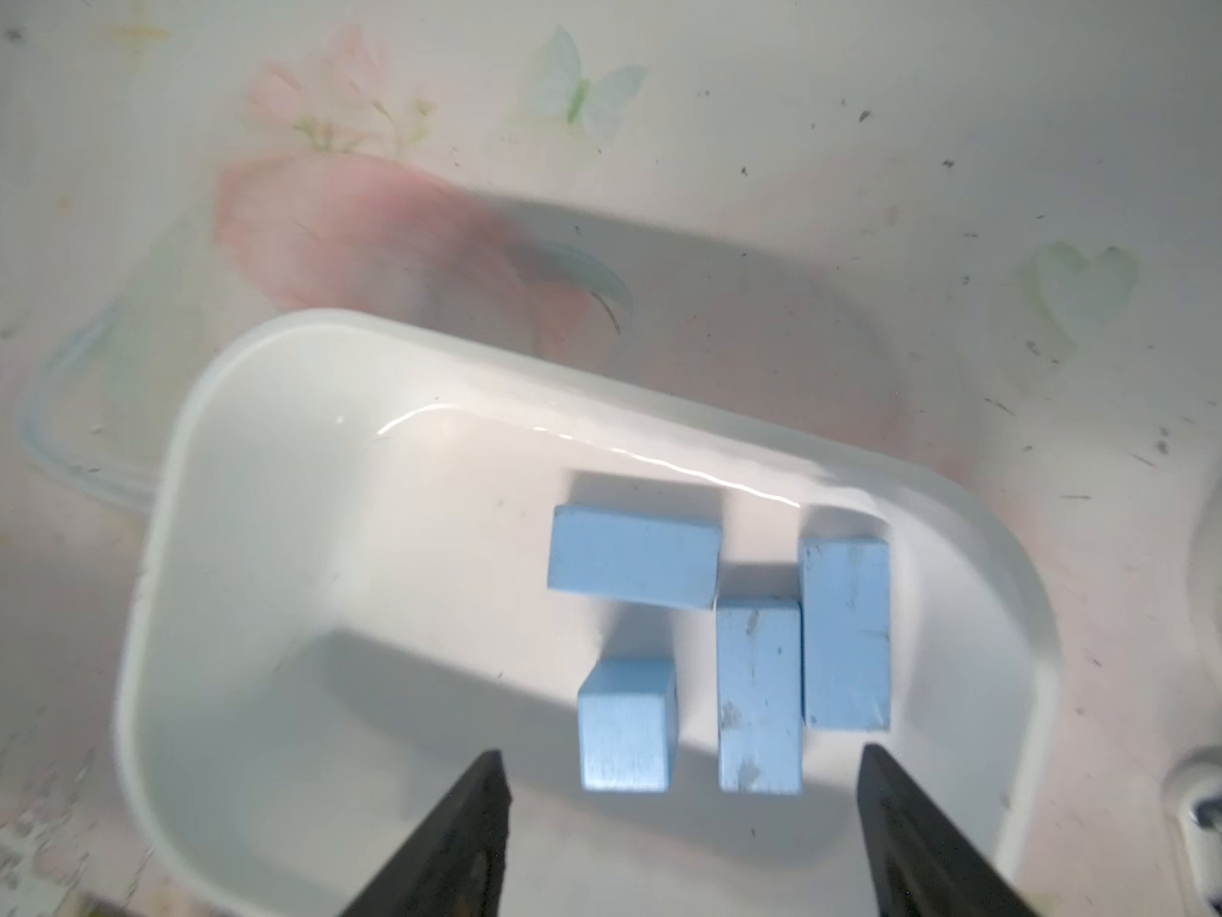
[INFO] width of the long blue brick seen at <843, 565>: 28 millimeters.
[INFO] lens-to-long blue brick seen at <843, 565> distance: 174 millimeters.
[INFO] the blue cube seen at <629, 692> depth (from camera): 168 millimeters.
